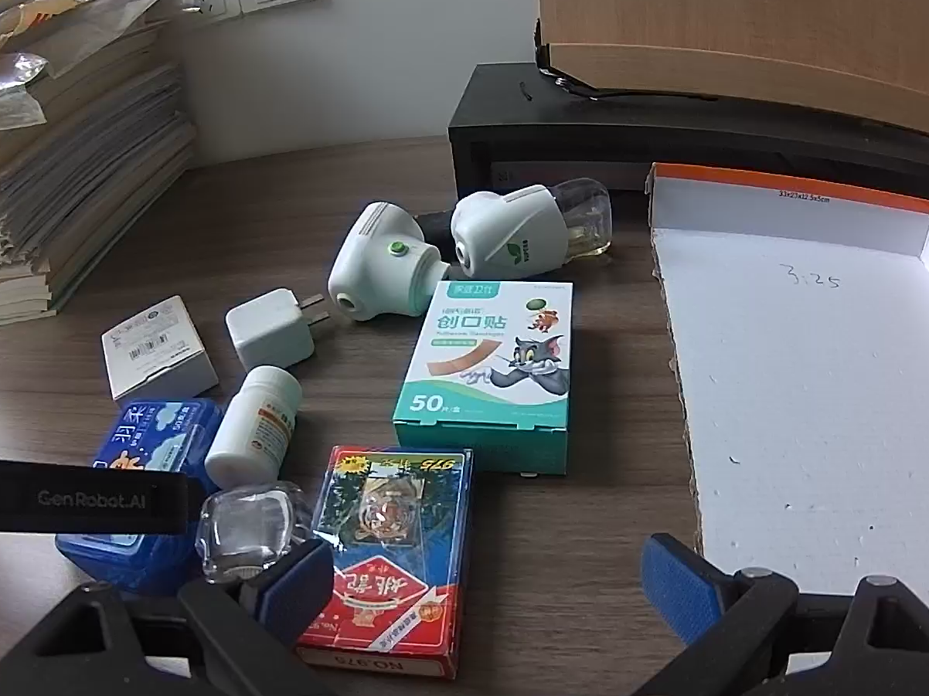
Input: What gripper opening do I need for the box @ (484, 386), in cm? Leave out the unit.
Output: 6.9
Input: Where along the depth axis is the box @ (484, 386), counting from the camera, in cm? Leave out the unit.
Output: 23.8
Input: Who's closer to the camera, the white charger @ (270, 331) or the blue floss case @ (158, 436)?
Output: blue floss case
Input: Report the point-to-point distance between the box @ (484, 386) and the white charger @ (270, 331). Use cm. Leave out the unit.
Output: 12.5
